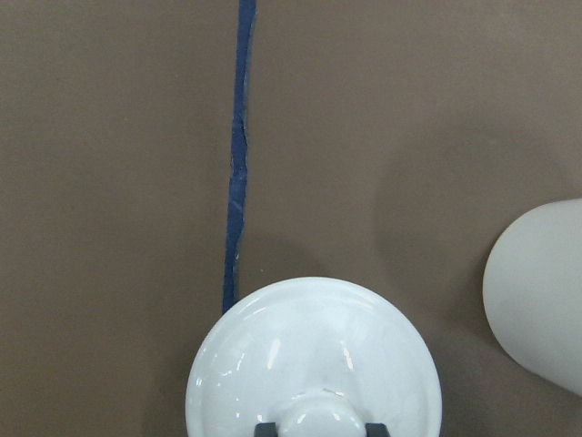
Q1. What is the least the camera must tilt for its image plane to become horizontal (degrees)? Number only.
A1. 4

